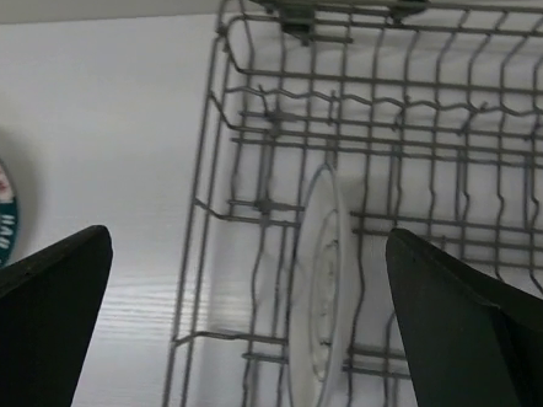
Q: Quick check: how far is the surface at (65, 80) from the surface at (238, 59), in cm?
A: About 17 centimetres.
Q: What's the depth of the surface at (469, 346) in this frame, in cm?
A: Roughly 9 centimetres from the viewpoint.
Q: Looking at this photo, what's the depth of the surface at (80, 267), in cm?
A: Roughly 13 centimetres from the viewpoint.
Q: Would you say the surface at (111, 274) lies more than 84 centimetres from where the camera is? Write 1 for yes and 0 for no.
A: 0
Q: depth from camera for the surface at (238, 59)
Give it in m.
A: The camera is 0.46 metres from the surface at (238, 59).
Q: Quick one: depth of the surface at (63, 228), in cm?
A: Roughly 44 centimetres from the viewpoint.
